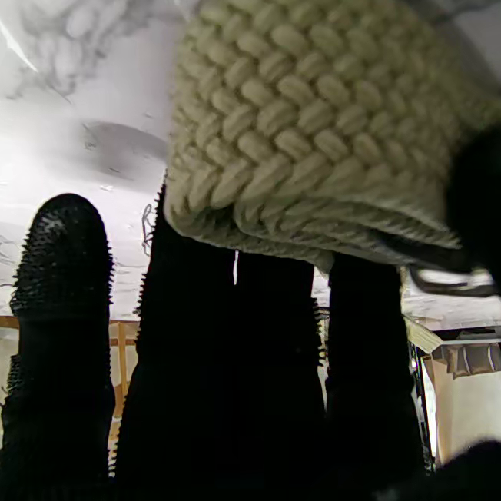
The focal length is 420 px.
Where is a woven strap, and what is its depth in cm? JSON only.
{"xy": [330, 102], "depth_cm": 6.4}
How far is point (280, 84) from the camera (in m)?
0.065
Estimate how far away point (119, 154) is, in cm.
11.6
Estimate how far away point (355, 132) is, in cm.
6.5
